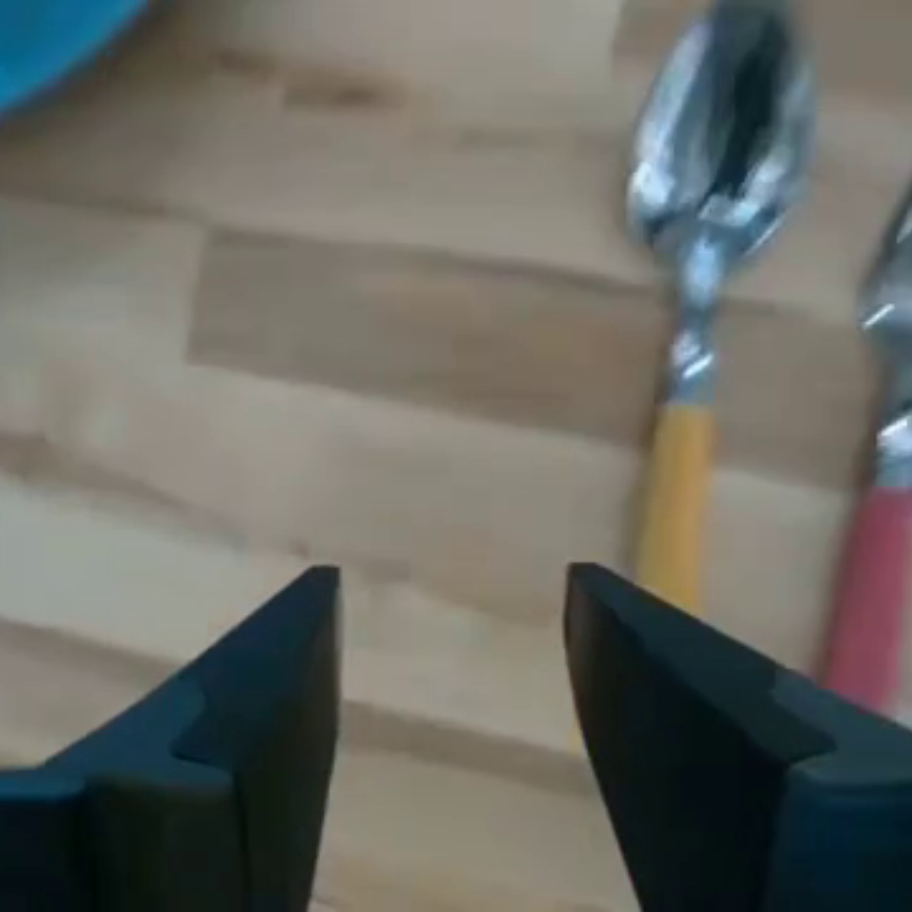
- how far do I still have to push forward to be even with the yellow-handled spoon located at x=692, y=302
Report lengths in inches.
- 4.8 in
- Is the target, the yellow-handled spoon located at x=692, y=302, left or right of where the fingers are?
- right
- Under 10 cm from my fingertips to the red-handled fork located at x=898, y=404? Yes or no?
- no
